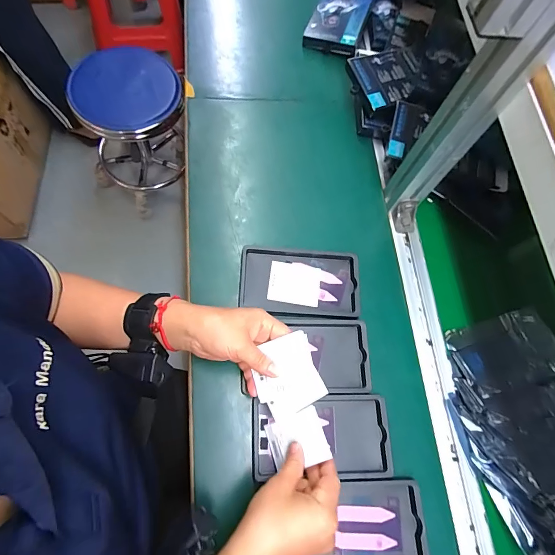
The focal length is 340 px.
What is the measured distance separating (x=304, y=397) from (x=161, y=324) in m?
0.168

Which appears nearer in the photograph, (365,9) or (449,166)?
(449,166)

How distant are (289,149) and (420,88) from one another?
210mm

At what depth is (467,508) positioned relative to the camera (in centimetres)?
40.1

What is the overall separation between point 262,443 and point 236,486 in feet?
0.176

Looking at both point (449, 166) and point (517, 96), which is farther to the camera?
point (449, 166)

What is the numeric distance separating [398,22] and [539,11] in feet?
1.371

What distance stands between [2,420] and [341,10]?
749 millimetres

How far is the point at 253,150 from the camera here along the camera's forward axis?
0.531 m

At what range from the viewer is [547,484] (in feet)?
1.225

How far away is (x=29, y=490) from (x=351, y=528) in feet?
1.086

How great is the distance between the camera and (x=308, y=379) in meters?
0.348

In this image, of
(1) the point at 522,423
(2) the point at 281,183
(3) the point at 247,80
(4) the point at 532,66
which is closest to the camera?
(4) the point at 532,66

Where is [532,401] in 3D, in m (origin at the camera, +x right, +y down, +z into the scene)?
(0.314, 0.155, 0.428)

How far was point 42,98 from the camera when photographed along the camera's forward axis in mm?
1115

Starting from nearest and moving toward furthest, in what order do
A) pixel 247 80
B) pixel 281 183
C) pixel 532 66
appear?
pixel 532 66
pixel 281 183
pixel 247 80

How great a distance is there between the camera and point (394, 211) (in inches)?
20.56

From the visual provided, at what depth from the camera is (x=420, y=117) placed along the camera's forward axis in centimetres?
53.2

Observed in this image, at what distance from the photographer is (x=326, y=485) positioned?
31.3 cm

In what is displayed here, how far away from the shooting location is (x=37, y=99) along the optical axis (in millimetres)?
1121

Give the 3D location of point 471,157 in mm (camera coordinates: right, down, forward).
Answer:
(269, -164, 504)

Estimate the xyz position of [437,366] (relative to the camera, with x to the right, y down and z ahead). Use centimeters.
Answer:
(21.2, 12.0, 45.8)

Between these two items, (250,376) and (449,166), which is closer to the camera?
(250,376)
